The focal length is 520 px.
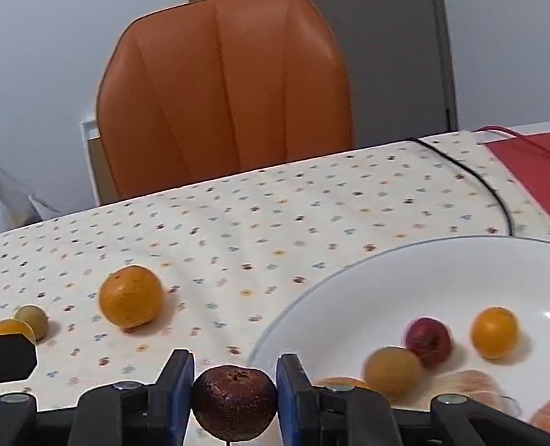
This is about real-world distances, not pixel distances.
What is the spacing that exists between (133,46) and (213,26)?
0.162 m

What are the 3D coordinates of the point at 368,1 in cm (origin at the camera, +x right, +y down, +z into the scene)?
(34.5, -80.2, 173.6)

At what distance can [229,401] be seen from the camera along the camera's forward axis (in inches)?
4.53

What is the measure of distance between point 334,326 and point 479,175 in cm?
22.6

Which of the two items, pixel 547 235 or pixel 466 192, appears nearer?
pixel 547 235

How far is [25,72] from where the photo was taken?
5.821ft

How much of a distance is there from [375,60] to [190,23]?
1.049 m

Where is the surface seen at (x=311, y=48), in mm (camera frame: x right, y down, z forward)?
(66, -306, 875)

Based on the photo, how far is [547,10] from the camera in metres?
1.050

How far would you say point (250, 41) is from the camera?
941 mm

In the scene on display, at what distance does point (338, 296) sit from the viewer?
27.0 centimetres

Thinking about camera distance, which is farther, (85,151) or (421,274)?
(85,151)

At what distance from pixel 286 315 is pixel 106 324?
0.157m

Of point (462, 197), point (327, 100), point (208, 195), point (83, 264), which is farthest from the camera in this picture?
point (327, 100)

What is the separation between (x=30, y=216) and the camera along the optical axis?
1.802m

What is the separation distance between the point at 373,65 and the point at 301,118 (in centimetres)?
105.1

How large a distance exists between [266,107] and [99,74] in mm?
1103

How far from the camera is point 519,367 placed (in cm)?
23.0

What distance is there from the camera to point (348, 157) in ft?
1.715

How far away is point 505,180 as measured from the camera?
40.3cm

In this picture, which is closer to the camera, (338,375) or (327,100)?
(338,375)

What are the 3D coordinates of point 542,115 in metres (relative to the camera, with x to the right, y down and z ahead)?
(0.716, -0.288, 1.233)

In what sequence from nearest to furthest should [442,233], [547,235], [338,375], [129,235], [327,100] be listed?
[338,375], [547,235], [442,233], [129,235], [327,100]
